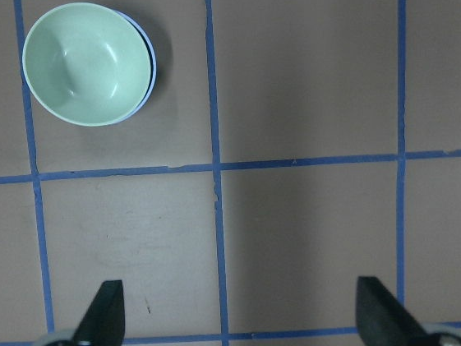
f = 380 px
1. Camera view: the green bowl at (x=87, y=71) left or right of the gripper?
Left.
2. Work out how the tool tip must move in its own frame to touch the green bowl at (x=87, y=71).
Left by 0.167 m / up by 0.120 m / forward by 0.335 m.
